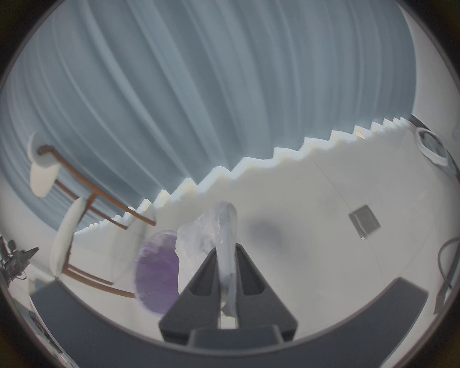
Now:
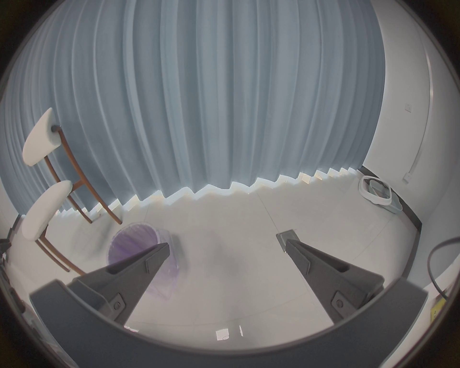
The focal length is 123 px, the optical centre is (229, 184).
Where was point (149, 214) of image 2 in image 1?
[182, 207]
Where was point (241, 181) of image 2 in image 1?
[287, 146]
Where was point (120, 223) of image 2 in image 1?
[153, 224]
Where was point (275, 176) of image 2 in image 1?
[328, 132]
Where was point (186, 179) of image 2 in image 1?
[218, 157]
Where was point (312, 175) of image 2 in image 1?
[368, 127]
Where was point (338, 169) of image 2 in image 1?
[391, 120]
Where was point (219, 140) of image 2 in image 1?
[250, 93]
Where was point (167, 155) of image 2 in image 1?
[185, 132]
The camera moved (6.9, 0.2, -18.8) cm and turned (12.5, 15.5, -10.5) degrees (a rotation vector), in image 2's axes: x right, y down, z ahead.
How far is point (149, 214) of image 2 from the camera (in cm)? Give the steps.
In image 1: (182, 207)
Lens distortion: too large to triangulate
Depth by eye ~ 74.0 cm
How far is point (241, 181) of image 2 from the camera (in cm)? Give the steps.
In image 1: (287, 146)
Lens distortion: too large to triangulate
Depth by eye ~ 91.6 cm
